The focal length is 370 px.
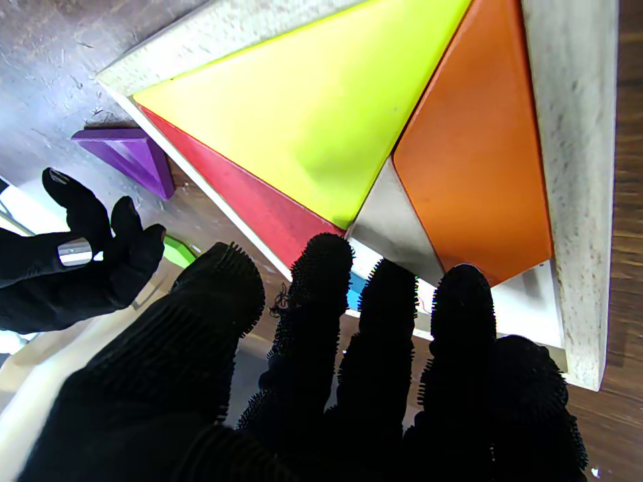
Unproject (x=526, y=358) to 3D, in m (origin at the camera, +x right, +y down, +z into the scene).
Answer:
(0.051, 0.029, 0.085)

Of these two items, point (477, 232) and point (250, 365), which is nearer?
point (477, 232)

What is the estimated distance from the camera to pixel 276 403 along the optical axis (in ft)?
0.34

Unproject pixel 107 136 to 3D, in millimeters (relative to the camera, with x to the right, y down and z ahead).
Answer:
(-113, -55, 206)

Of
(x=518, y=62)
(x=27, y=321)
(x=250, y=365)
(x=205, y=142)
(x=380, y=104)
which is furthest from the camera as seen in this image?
(x=250, y=365)

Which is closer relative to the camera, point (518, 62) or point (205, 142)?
point (518, 62)

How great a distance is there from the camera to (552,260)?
0.10m

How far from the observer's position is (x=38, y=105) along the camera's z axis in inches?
9.62

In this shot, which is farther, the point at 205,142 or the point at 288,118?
the point at 205,142

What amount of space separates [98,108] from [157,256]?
9.7 centimetres

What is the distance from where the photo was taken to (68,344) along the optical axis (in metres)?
0.81

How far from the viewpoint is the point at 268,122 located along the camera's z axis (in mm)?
112

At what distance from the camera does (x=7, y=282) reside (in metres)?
0.20

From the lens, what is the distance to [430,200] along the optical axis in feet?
0.33

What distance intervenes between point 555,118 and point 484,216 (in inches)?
1.38

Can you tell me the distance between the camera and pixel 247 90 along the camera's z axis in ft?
0.34

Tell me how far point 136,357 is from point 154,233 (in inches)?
8.14

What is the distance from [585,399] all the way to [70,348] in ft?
3.04

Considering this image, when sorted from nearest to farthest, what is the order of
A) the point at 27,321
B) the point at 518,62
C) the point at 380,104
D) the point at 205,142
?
the point at 518,62
the point at 380,104
the point at 205,142
the point at 27,321

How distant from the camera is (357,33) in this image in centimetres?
7.2

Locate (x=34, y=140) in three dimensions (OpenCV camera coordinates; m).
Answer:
(-0.231, -0.081, 0.316)

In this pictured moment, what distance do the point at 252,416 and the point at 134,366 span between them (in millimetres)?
51

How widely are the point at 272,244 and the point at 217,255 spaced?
0.346 feet
